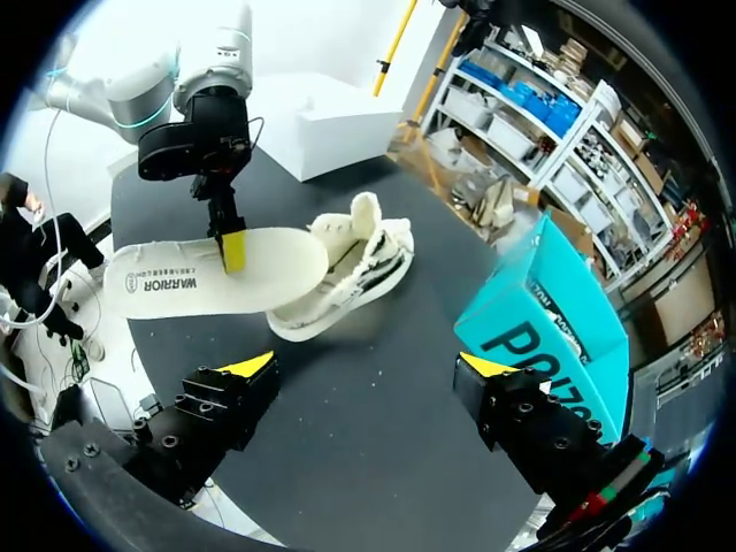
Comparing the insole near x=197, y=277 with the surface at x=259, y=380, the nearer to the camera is the surface at x=259, y=380.
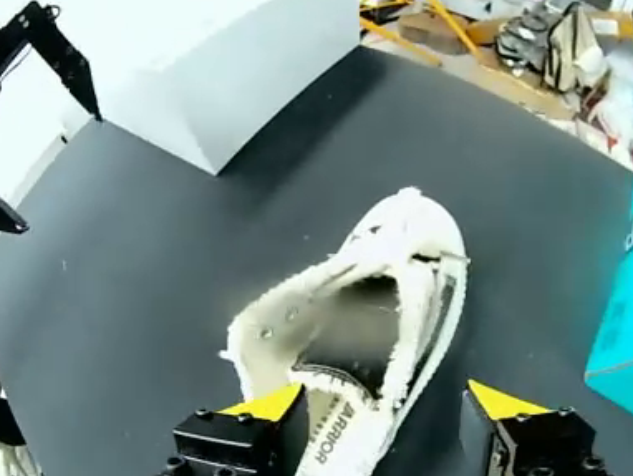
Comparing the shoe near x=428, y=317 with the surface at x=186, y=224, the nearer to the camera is the shoe near x=428, y=317.
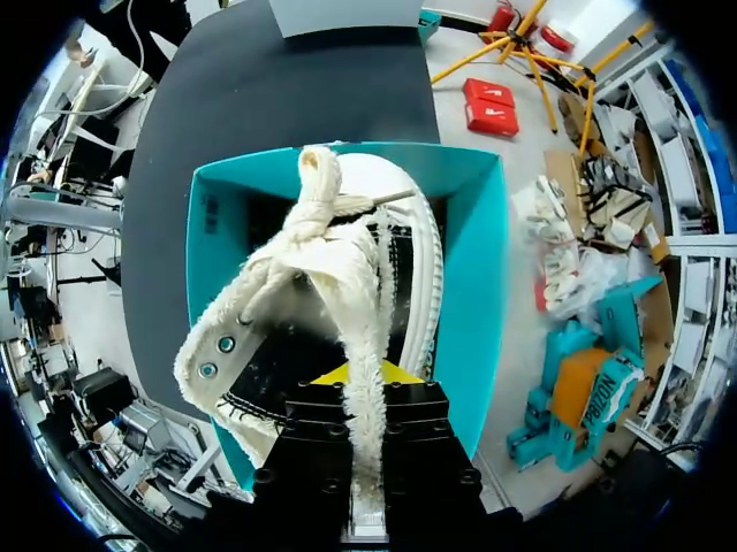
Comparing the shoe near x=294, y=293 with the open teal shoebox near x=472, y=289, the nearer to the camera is the shoe.
